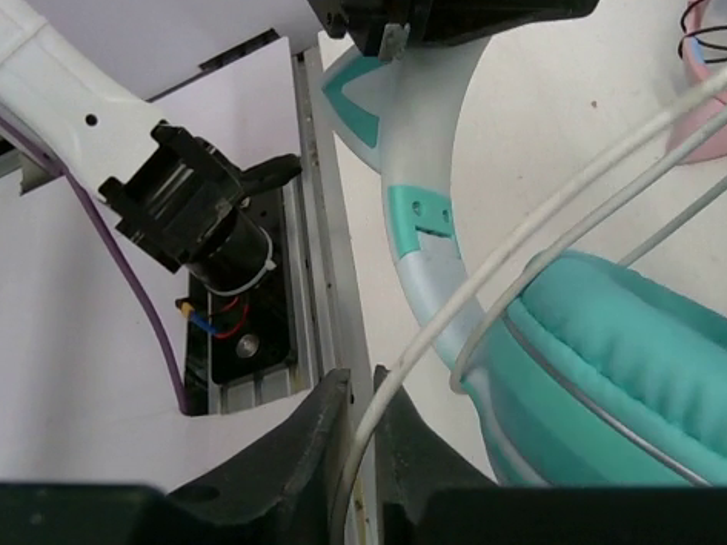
From where the picture was taken, the turquoise ear cup at [680, 386] is about 0.110 metres away.
Pixel [406, 453] sits 0.090 metres from the camera.
Measured point to point, pixel [546, 74] and the turquoise ear cup at [680, 386] are 0.427 metres apart.
